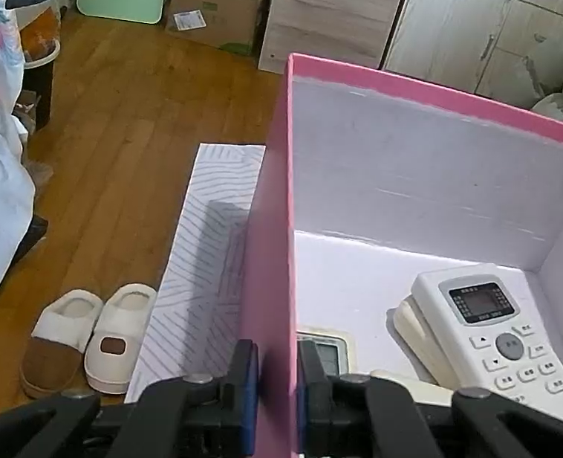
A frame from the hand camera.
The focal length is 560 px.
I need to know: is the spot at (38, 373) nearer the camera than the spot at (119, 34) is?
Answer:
Yes.
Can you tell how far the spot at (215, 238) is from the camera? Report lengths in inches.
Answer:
Approx. 11.9 inches.
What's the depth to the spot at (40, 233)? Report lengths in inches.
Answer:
Approx. 44.8 inches.
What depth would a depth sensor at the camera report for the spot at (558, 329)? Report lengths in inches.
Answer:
Approx. 12.3 inches.
